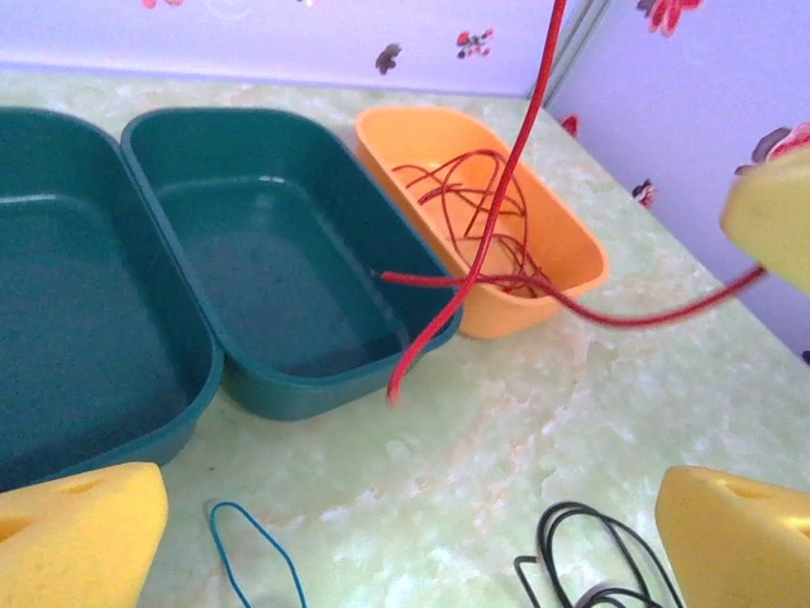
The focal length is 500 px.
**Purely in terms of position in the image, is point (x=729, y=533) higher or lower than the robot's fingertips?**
Lower

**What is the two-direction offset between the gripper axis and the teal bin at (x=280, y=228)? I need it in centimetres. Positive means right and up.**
-10.8, -7.1

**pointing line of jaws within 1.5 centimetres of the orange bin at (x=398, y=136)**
No

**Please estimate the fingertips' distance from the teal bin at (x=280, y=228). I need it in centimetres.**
33.6

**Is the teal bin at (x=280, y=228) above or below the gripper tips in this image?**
Above

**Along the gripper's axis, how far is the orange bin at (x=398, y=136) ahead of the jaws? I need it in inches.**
17.4

